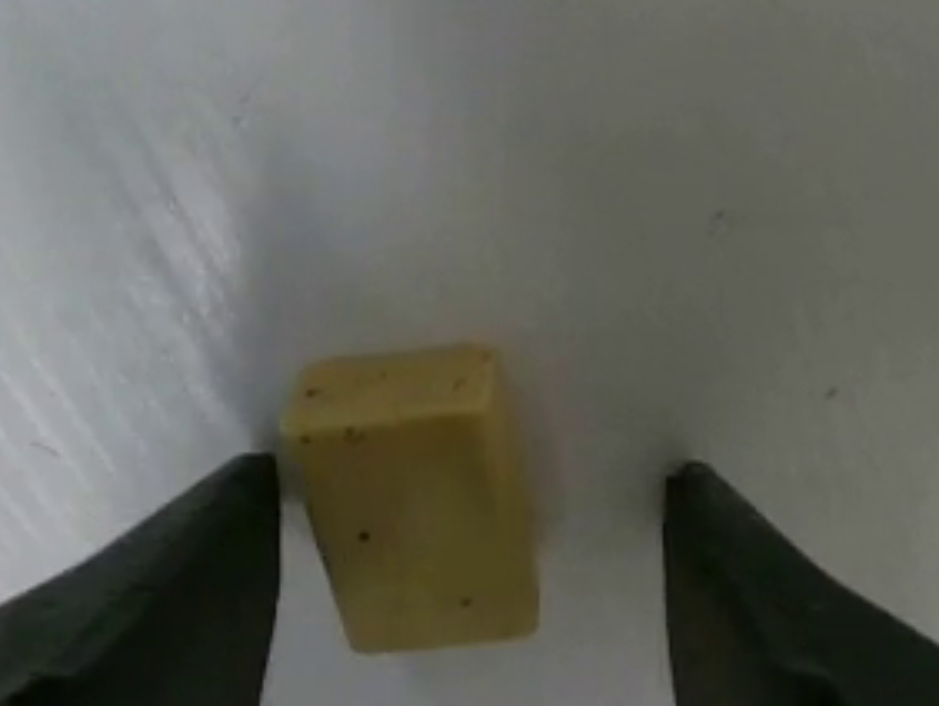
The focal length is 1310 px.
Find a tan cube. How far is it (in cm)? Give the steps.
Position in the image: (404, 444)
Opposite edges: (311, 521), (520, 479)
Size in the image = sqrt((520 - 311)**2 + (521 - 479)**2) = 213 px
Physical size ~ 2.2 cm
Distance = focal length * physical size / size in the image = 1310 * 2.2 / 213 = 13.5 cm
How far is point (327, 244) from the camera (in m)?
0.133
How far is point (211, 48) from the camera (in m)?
0.123
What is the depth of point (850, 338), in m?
0.137
